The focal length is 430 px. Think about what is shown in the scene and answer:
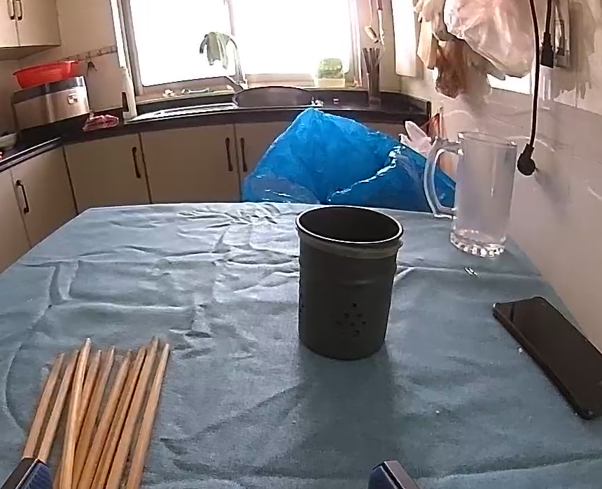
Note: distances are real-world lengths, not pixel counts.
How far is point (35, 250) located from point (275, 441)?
486 millimetres

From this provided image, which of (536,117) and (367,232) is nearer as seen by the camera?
(367,232)

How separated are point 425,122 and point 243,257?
121.4 cm

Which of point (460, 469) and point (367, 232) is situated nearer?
point (460, 469)

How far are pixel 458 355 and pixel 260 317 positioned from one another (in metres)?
0.180

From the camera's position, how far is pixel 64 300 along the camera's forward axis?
40.4cm

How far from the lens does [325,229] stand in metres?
0.356

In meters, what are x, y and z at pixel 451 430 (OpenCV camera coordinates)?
(0.108, 0.118, 0.261)

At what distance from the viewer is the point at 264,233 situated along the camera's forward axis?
0.571 m

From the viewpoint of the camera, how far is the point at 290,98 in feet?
5.465

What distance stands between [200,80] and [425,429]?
2.174m

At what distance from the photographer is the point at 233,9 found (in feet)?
6.375

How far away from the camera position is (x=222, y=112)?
154.7 cm

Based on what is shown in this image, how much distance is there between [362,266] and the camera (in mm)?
299

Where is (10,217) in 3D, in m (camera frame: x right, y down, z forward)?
(-0.976, -0.141, 1.237)

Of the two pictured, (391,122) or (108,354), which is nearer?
(108,354)

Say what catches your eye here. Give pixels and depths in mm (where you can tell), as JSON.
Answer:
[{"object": "blue plastic bag", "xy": [330, 161], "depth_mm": 927}, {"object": "clear glass pitcher", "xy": [484, 193]}, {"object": "dark grey utensil cup", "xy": [347, 280], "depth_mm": 304}, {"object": "black phone", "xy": [561, 354], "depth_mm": 332}]

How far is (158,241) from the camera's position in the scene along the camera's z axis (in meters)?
0.553
